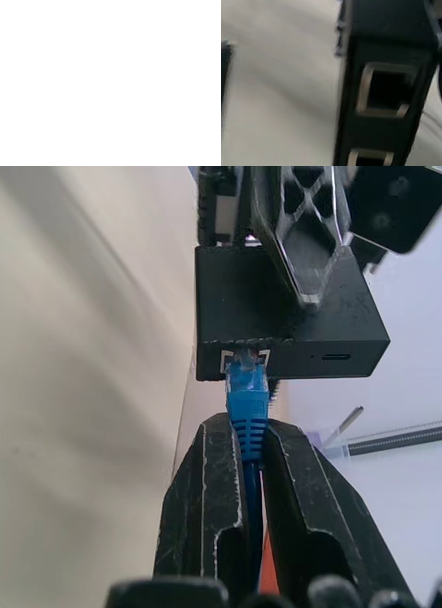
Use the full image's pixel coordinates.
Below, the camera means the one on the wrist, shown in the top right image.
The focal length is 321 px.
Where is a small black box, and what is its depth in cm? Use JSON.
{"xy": [385, 28], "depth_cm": 8.8}
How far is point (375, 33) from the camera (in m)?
0.086
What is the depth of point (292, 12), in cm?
40.8
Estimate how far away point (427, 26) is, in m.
0.090
